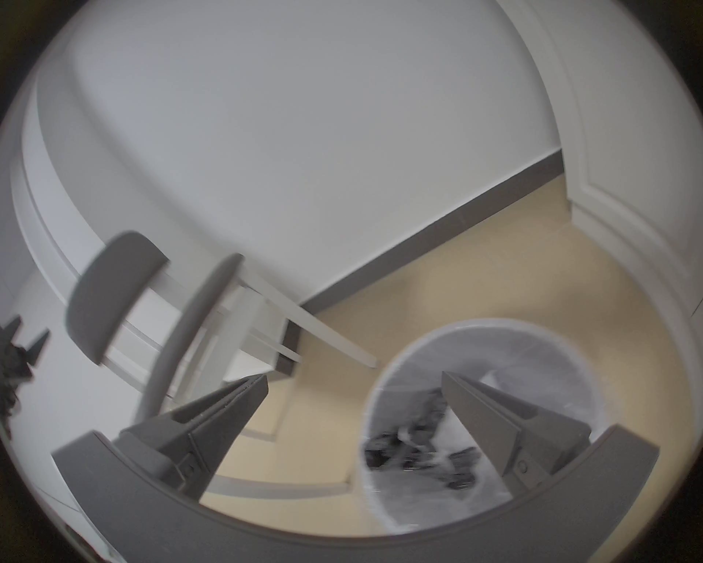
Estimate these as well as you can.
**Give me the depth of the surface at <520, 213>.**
About 0.451 m

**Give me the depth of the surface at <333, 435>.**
About 0.431 m

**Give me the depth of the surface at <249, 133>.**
About 0.394 m

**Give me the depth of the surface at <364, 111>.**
About 0.370 m

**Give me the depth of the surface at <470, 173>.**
About 0.452 m

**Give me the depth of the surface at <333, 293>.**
About 0.782 m

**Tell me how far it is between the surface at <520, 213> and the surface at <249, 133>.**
About 0.836 m

